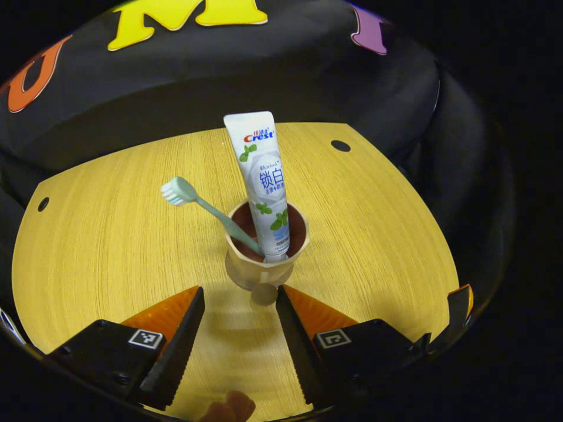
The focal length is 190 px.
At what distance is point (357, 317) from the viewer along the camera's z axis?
0.623 ft

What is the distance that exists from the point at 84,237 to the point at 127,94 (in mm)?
330

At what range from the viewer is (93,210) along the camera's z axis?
0.673 feet

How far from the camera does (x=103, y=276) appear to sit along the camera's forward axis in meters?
0.153

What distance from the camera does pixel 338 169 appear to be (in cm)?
34.1

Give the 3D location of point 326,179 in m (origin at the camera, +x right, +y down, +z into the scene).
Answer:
(0.081, -0.061, 0.318)

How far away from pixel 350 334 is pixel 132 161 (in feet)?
1.465

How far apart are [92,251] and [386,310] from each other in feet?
1.455

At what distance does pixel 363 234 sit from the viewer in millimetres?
263

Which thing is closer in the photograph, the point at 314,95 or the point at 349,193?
the point at 349,193

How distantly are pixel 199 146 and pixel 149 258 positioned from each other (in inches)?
10.42

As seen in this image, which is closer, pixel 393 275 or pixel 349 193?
pixel 393 275

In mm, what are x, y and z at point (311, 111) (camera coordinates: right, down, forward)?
(94, -296, 428)

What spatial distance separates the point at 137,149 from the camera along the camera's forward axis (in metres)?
0.311

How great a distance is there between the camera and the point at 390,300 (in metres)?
0.208

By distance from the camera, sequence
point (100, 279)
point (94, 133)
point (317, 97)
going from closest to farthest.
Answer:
point (100, 279), point (94, 133), point (317, 97)

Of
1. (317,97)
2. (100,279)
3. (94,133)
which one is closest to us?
(100,279)

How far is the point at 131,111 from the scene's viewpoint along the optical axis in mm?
245

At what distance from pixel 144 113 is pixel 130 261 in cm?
34.4

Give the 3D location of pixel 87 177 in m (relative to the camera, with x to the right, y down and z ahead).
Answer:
(-0.428, -0.094, 0.243)

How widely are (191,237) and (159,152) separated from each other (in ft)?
0.783

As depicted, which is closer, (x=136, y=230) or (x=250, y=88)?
(x=136, y=230)

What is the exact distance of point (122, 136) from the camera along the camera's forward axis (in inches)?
11.11
